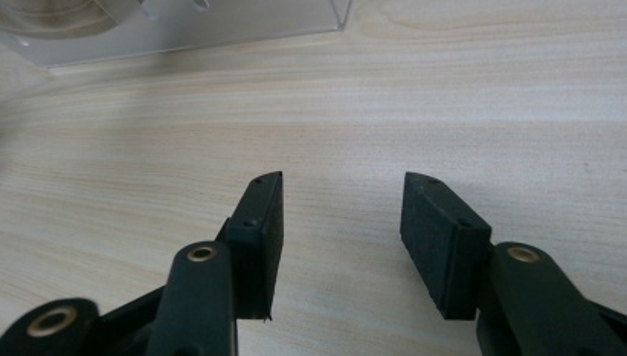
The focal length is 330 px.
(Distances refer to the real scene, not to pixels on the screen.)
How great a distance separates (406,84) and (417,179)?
0.07m

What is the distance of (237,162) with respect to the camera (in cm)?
16.9

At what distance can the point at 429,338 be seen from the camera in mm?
107

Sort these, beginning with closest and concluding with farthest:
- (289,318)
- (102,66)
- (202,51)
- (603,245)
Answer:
(603,245), (289,318), (202,51), (102,66)

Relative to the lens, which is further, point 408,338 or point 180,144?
point 180,144

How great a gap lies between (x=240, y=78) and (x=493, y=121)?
135 millimetres

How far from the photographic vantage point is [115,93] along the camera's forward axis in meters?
0.24

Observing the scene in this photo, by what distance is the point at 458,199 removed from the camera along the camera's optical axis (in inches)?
3.15

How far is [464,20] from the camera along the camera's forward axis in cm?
14.9

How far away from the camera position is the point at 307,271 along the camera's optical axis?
13.2 cm

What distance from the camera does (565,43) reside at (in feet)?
0.42

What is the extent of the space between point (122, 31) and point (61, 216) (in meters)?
0.13

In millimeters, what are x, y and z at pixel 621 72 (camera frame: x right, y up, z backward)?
(109, 37, -116)

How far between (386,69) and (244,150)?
0.08 m

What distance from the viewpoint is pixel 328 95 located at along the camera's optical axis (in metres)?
0.16

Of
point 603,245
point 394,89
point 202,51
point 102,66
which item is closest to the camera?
point 603,245

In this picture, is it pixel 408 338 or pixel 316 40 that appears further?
pixel 316 40

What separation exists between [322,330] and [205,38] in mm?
184

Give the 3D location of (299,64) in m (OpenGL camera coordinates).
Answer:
(-0.007, 0.061, -0.178)

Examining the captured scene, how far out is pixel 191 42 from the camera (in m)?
0.22

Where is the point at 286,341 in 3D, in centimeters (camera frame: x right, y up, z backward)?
(-1.0, -6.1, -12.4)

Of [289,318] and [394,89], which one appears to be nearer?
[289,318]

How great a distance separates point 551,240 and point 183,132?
0.598 ft
